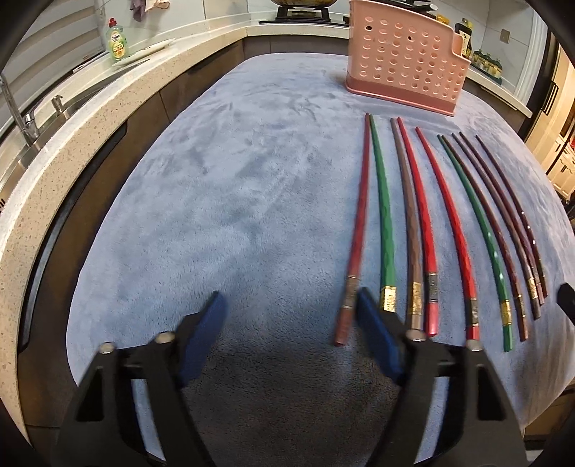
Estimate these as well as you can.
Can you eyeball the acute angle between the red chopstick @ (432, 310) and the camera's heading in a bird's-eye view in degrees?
10
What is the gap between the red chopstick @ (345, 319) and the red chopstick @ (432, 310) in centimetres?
2.7
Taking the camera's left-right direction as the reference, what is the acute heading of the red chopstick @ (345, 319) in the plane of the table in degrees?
75
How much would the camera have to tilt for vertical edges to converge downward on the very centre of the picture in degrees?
31
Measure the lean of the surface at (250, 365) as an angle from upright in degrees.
90
